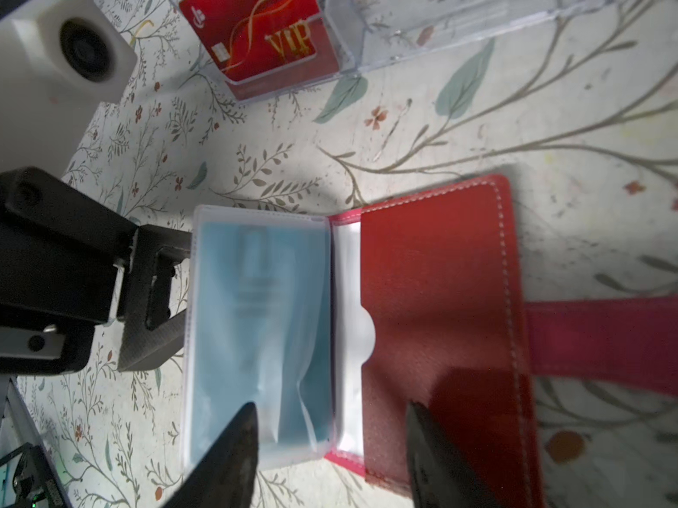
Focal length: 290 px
Question: what's the side-to-side gap from the fingers to the teal credit card @ (257, 315)
Use a full sentence.
Answer: The left/right gap between the gripper fingers and the teal credit card @ (257, 315) measures 0.030m left.

Question: Determine if the end effector, advanced 0.058m along its pointing direction, would still be short of the teal credit card @ (257, 315).
Answer: Nope

Question: In the image, to point at the teal credit card @ (257, 315), up or down for the end effector? Use a full sentence.
Answer: In the wrist camera image, pointing straight at the teal credit card @ (257, 315) requires the gripper to move up.

